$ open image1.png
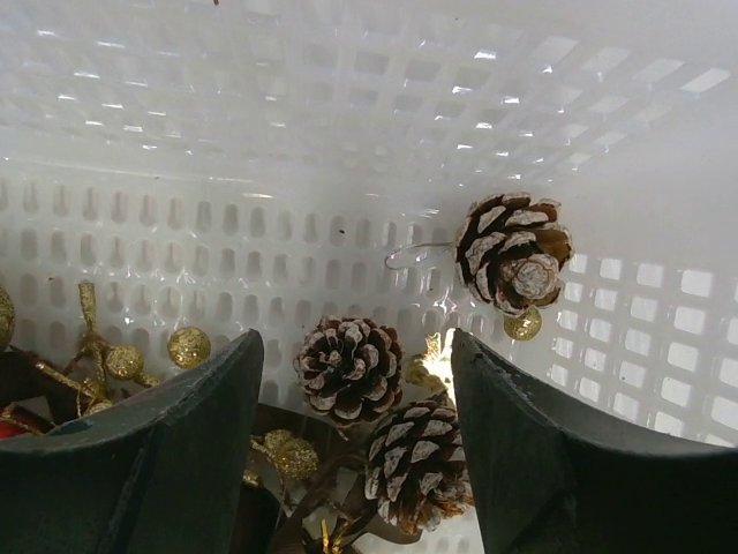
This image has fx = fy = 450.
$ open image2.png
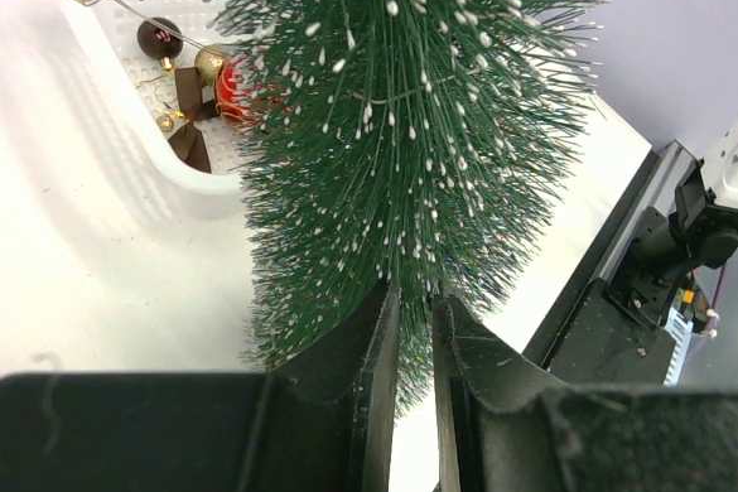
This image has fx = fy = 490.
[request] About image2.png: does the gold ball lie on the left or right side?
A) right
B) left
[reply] B)
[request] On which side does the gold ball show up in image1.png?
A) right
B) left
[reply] A)
